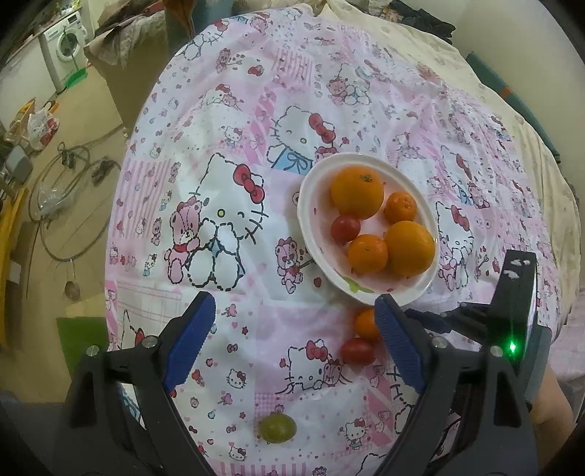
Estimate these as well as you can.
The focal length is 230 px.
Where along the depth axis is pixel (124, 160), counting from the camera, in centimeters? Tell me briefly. Along the camera's viewing axis, pixel (124, 160) is 21.7cm out.
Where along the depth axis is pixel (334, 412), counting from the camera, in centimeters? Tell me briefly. Along the camera's viewing axis, pixel (334, 412) is 16.8cm out.
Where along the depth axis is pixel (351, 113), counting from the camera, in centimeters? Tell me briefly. Along the camera's viewing axis, pixel (351, 113) is 32.7cm out.
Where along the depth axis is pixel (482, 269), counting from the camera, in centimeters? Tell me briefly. Along the camera's viewing axis, pixel (482, 269) is 28.4cm out.
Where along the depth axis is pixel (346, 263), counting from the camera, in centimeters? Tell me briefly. Along the camera's viewing axis, pixel (346, 263) is 23.9cm out.
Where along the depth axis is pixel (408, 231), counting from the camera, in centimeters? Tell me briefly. Along the camera's viewing axis, pixel (408, 231) is 21.9cm out.
